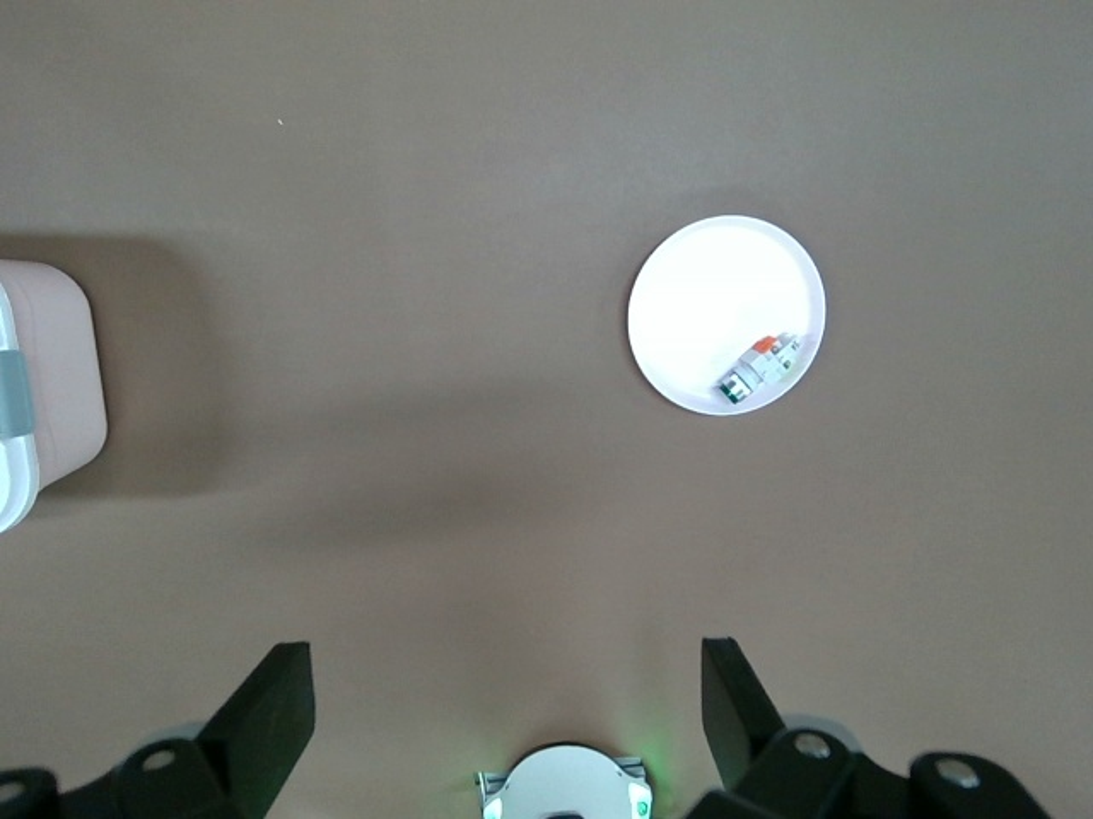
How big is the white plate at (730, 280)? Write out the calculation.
True span ≈ 18.2 cm
Edge pixels: (726, 217), (726, 413)
Span in pixels = 413 - 217 = 196 px
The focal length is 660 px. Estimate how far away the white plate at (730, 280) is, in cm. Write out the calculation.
Depth = focal length * true span / span in pixels = 660 * 18.2 / 196 = 61.3 cm
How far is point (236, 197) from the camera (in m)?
0.601
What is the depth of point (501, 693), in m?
0.710
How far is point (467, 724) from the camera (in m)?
0.718
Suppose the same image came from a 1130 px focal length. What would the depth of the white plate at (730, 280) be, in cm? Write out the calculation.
Depth = focal length * true span / span in pixels = 1130 * 18.2 / 196 = 104.9 cm
